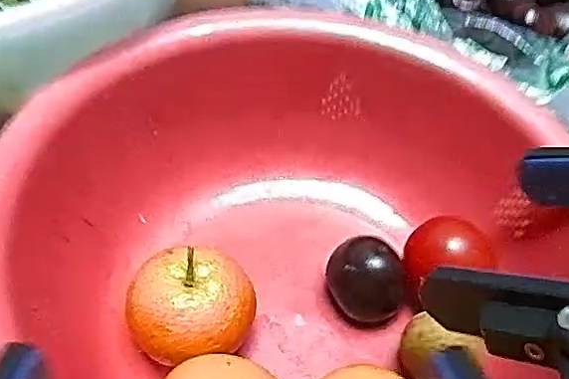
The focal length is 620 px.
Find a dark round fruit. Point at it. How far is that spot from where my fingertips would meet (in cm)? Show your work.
Where the fingertips would meet: pixel (233, 355), depth ≈ 13.1 cm
Dark round fruit: pixel (366, 281), depth ≈ 18.9 cm
Forward = object depth − fingertip depth = 18.9 − 13.1 = 5.8 cm
Right of the fingertips ≈ 4.2 cm
Down from the fingertips ≈ -0.8 cm
Straight-line distance = √(forward² + right² + down²) = √(5.8² + 4.2² + (-0.8)²) = 7.2 cm
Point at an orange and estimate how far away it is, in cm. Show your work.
Position in the image: (190, 299)
Edges: (126, 317), (252, 288)
Size in pixels = √((252 − 126)² + (317 − 288)²) = 129 px
True size ≈ 3.8 cm
Depth = focal length × true size / size in pixels = 620 × 3.8 / 129 = 18.3 cm
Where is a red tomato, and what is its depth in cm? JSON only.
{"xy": [444, 241], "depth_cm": 18.8}
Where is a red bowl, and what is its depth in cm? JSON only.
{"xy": [267, 137], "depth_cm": 23.4}
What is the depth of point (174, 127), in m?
0.219
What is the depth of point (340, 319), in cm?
20.3
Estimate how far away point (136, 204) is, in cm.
21.5
